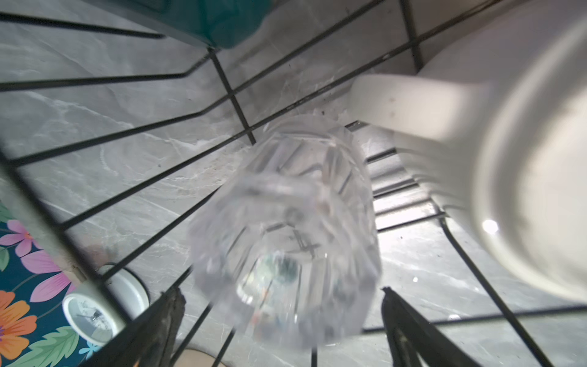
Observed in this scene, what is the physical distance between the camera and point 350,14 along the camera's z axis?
0.419ft

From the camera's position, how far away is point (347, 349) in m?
0.237

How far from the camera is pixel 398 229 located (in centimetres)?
17.3

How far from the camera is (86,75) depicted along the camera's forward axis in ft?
0.607

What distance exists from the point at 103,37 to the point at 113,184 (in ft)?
0.430

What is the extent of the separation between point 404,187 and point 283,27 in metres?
0.139

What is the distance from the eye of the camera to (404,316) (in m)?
0.083

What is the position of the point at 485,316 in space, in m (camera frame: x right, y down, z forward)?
(0.183, 0.109, 0.183)

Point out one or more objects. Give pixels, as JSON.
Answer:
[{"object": "teal mug", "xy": [222, 19]}]

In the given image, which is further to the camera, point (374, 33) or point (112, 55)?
point (112, 55)

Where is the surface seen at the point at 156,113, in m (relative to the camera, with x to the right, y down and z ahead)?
(-0.111, -0.061, 0.183)

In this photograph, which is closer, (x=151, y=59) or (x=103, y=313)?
(x=151, y=59)

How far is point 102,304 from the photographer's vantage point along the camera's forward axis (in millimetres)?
235

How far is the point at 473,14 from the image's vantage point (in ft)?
0.379

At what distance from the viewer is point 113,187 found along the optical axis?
22.6cm

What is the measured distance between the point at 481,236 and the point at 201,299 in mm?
285

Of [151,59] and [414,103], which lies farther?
[151,59]

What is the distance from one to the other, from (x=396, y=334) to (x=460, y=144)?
0.075m
